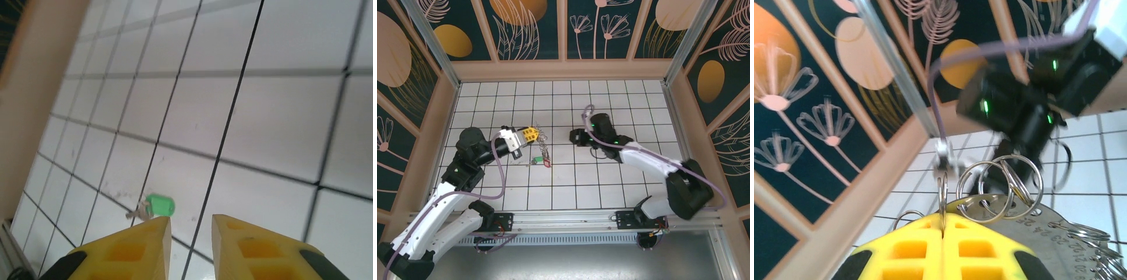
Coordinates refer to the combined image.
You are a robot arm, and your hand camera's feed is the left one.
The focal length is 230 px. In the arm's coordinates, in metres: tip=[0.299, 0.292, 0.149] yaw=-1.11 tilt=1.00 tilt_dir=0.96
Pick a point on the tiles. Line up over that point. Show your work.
Tiles: at (280, 146)
Where the gripper would land: (287, 228)
Offset right in the picture ≈ 0.006 m (measured parallel to the ground, though from here the point appears left of the landing spot)
Offset up in the picture ≈ 0.072 m
Picture right, in the arm's axes = (cos(yaw), sin(yaw)) = (cos(-1.11), sin(-1.11)) = (0.445, -0.896)
Picture up, in the arm's axes = (-sin(yaw), cos(yaw)) = (0.896, 0.445)
Move = offset right × picture right + offset up × picture up = 0.006 × (0.445, -0.896) + 0.072 × (0.896, 0.445) = (0.067, 0.027) m
New position = tip + move = (0.299, 0.292) + (0.067, 0.027) = (0.366, 0.319) m
Distance to move = √(0.067² + 0.027²) = 0.072 m
Lined up before the move (within 0.02 m)? 0.072 ≥ 0.02, so no
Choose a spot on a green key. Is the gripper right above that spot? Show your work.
Green key: at (158, 205)
Where the gripper would land: (287, 228)
Offset right in the picture ≈ -0.147 m
Offset up in the picture ≈ 0.030 m
Picture right, in the arm's axes = (cos(yaw), sin(yaw)) = (cos(-1.11), sin(-1.11)) = (0.445, -0.896)
Picture up, in the arm's axes = (-sin(yaw), cos(yaw)) = (0.896, 0.445)
Move = offset right × picture right + offset up × picture up = -0.147 × (0.445, -0.896) + 0.030 × (0.896, 0.445) = (-0.039, 0.145) m
New position = tip + move = (0.299, 0.292) + (-0.039, 0.145) = (0.260, 0.437) m
Distance to move = √((-0.039)² + 0.145²) = 0.150 m
Lined up (within 0.02 m)? 0.150 ≥ 0.02, so no
